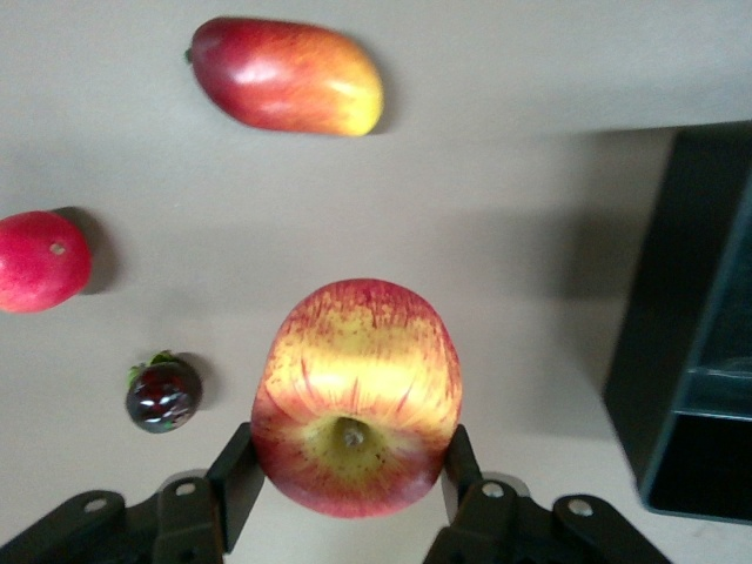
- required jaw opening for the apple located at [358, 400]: 59 mm
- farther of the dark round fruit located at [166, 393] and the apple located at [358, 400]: the dark round fruit
